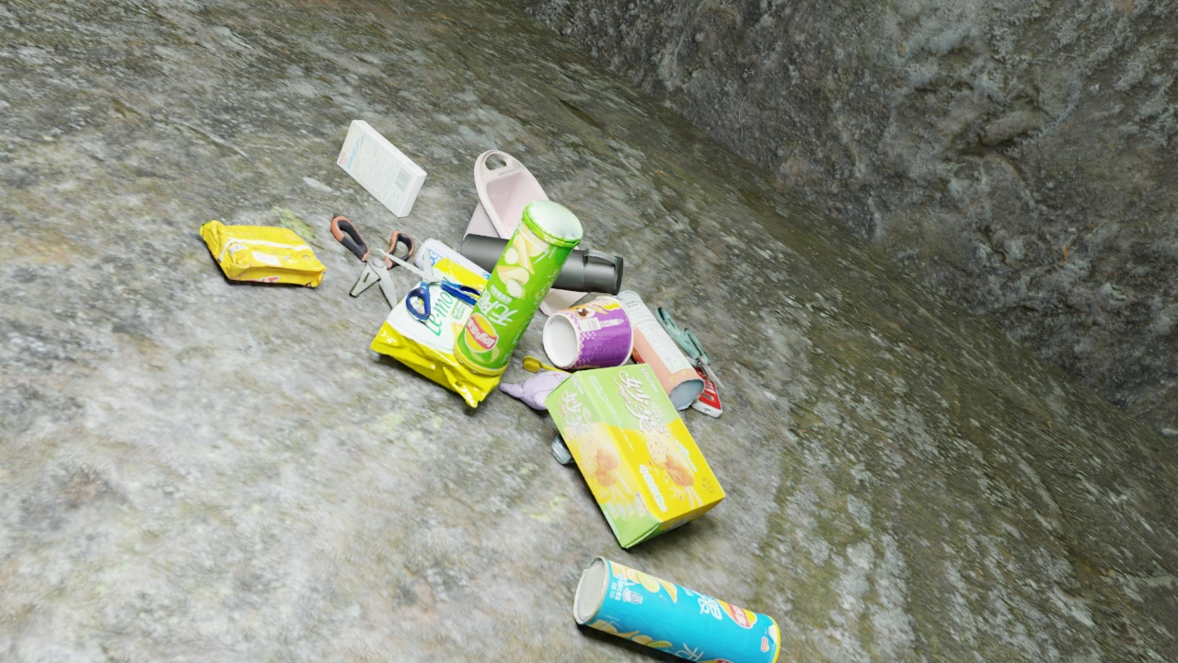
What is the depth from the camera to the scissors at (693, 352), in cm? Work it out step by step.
Opposite edges: (658, 307), (722, 386)
True size across the line of sight ≈ 17.1 cm
Apparent size = √((722 − 658)² + (386 − 307)²) = 102 px
Focal length ≈ 840 px
Distance = focal length × true size ÷ apparent size = 840 × 17.1 ÷ 102 = 140.8 cm
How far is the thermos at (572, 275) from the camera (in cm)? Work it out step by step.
Opposite edges: (460, 252), (622, 274)
True size across the line of sight ≈ 24.8 cm
Apparent size = √((622 − 460)² + (274 − 252)²) = 163 px
Distance = focal length × true size ÷ apparent size = 840 × 24.8 ÷ 163 = 127.8 cm
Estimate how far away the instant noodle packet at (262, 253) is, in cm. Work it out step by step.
Opposite edges: (208, 249), (320, 261)
True size across the line of sight ≈ 14.0 cm
Apparent size = √((320 − 208)² + (261 − 249)²) = 113 px
Distance = focal length × true size ÷ apparent size = 840 × 14.0 ÷ 113 = 104.1 cm
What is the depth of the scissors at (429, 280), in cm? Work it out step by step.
Opposite edges: (383, 257), (478, 297)
True size across the line of sight ≈ 13.3 cm
Apparent size = √((478 − 383)² + (297 − 257)²) = 103 px
Distance = focal length × true size ÷ apparent size = 840 × 13.3 ÷ 103 = 108.5 cm
